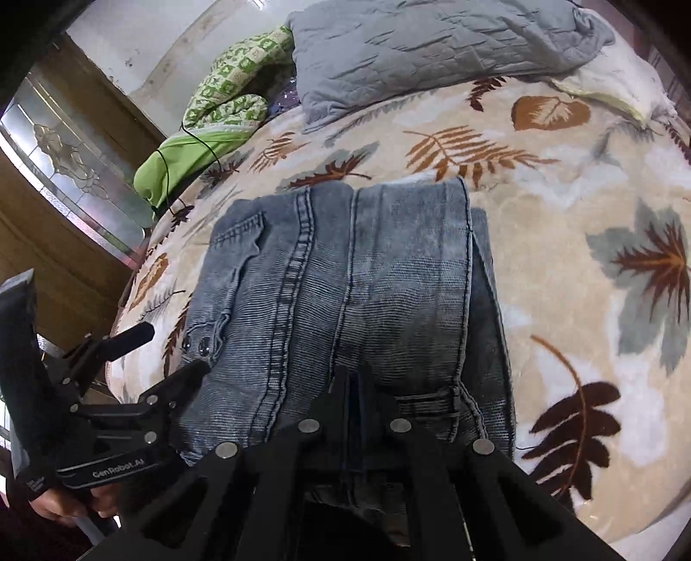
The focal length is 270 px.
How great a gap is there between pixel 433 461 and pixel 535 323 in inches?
4.33

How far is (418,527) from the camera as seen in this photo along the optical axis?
0.040 metres

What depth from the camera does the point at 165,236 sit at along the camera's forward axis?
529 millimetres

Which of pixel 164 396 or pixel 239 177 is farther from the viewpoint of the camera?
pixel 239 177

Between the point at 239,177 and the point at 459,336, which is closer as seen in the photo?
the point at 459,336

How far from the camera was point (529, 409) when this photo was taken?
0.106 metres

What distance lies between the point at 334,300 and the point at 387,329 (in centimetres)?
3.4

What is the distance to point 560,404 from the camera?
0.097 metres

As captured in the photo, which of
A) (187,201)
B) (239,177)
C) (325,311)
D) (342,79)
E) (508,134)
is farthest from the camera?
(187,201)

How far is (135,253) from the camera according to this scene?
2.721 ft

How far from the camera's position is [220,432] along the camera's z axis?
11.9 centimetres

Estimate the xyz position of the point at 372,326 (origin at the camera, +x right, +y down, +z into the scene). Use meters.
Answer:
(0.011, 0.011, 0.128)

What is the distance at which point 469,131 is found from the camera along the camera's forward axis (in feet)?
0.795

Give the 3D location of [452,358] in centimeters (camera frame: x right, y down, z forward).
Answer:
(4.4, 2.3, 10.7)

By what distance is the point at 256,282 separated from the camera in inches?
6.33

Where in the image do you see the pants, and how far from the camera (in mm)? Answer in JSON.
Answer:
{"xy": [366, 280], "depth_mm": 141}

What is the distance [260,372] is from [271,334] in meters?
0.022

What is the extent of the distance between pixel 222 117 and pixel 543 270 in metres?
0.740
